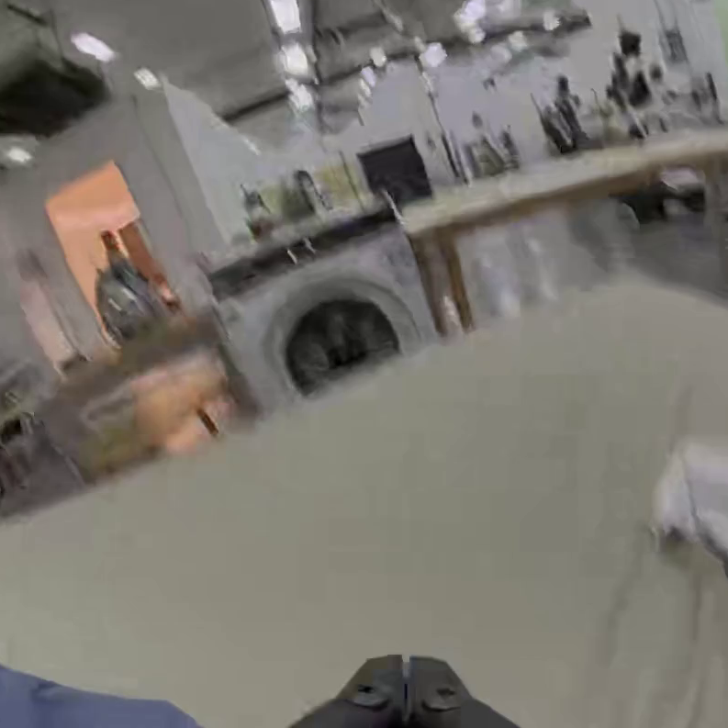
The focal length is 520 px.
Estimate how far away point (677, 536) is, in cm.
41.8
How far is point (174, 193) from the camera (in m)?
5.445
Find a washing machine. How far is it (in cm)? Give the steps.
Pixel: (325, 299)
Endpoints: (225, 345), (414, 261)
Size in pixels = √((414 - 225)² + (345 - 261)²) = 207 px
Actual size ≈ 61.1 cm
Distance from the camera = focal length · actual size / size in pixels = 520 · 61.1 / 207 = 153.5 cm
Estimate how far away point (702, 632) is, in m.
0.331
